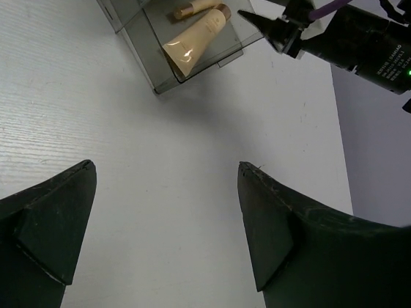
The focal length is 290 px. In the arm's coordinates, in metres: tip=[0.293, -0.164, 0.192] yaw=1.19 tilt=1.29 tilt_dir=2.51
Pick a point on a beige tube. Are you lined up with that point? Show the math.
Beige tube: at (194, 37)
Spot straight below the gripper: (54, 194)
Error right in the image ≈ 0.154 m
Error up in the image ≈ 0.232 m
Image right, in the arm's axes = (cos(yaw), sin(yaw)) = (cos(1.19), sin(1.19)) = (0.372, 0.928)
Image up, in the arm's axes = (-sin(yaw), cos(yaw)) = (-0.928, 0.372)
Move = error right × image right + error up × image up = 0.154 × (0.372, 0.928) + 0.232 × (-0.928, 0.372) = (-0.158, 0.229) m
Target = tip + move = (0.293, -0.164) + (-0.158, 0.229) = (0.135, 0.065) m
Length of the move = √((-0.158)² + 0.229²) = 0.278 m
Lined up (within 0.02 m)? 0.278 ≥ 0.02, so no
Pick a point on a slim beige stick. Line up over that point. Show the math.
Slim beige stick: at (194, 6)
Spot straight below the gripper: (54, 194)
Error right in the image ≈ 0.155 m
Error up in the image ≈ 0.288 m
Image right, in the arm's axes = (cos(yaw), sin(yaw)) = (cos(1.19), sin(1.19)) = (0.372, 0.928)
Image up, in the arm's axes = (-sin(yaw), cos(yaw)) = (-0.928, 0.372)
Move = error right × image right + error up × image up = 0.155 × (0.372, 0.928) + 0.288 × (-0.928, 0.372) = (-0.210, 0.251) m
Target = tip + move = (0.293, -0.164) + (-0.210, 0.251) = (0.083, 0.087) m
Length of the move = √((-0.210)² + 0.251²) = 0.327 m
Lined up to begin with (within 0.02 m)? 0.327 ≥ 0.02, so no
